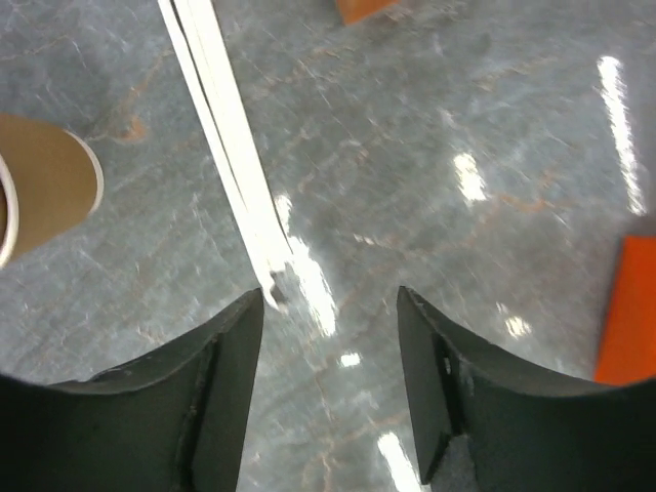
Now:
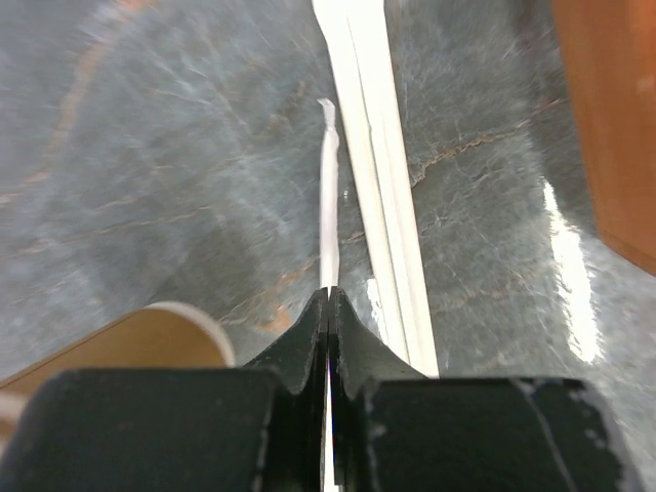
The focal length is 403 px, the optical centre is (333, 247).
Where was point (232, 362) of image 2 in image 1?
[100, 172]
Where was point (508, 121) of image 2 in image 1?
out of view
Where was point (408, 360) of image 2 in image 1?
[236, 145]
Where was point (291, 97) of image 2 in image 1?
out of view
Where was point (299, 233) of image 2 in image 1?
[139, 49]
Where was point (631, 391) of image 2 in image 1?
[397, 145]
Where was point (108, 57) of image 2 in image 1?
out of view
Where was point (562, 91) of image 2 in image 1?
out of view
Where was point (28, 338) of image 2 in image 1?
out of view
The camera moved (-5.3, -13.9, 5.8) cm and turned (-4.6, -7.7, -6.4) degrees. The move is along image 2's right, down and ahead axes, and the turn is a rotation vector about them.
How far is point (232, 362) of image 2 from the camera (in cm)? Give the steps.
Match in image 1: (100, 172)
Lens distortion: small
With the camera's turn undone = (100, 172) rotated by (4.6, 7.7, 6.4) degrees = (174, 122)
Shift in y = 122 − 362 = -240 px
Pixels from centre = 122 − 247 = -125 px
Depth = (focal length × move down − pixels from centre × move ahead) ÷ shift = (403 × (-13.9) − (-125) × 5.8) ÷ (-240) = (-5601.7 − (-725)) ÷ (-240) = -4876.7 ÷ (-240) = 20.3 cm
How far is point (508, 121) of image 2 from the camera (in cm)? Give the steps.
Match in image 1: out of view, so can't triangulate
Depth by eye ≈ 15.0 cm
